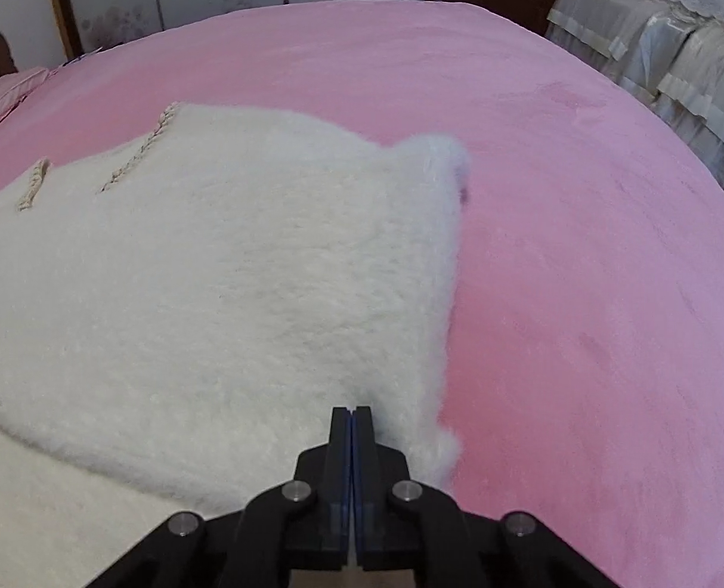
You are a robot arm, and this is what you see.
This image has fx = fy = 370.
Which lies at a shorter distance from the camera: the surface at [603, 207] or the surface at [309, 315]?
Between the surface at [603, 207] and the surface at [309, 315], the lens is nearest to the surface at [309, 315].
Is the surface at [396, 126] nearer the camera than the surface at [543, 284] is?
Nope
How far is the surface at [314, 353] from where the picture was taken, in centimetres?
The distance from the camera to the surface at [314, 353] comes out to 12.7 cm.
